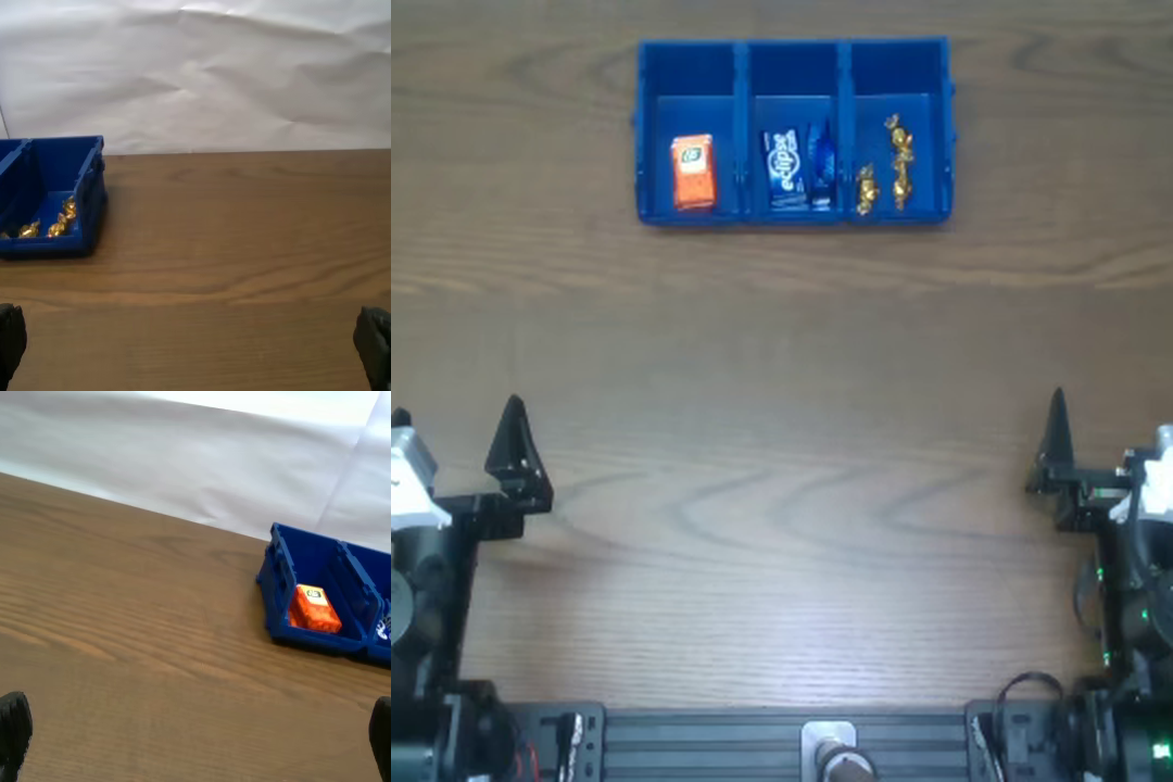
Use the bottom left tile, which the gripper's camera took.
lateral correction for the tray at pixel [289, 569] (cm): 8.5 to the right
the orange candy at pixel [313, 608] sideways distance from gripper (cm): 11.5 to the right
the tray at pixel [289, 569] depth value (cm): 37.8
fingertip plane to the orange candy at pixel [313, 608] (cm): 27.5
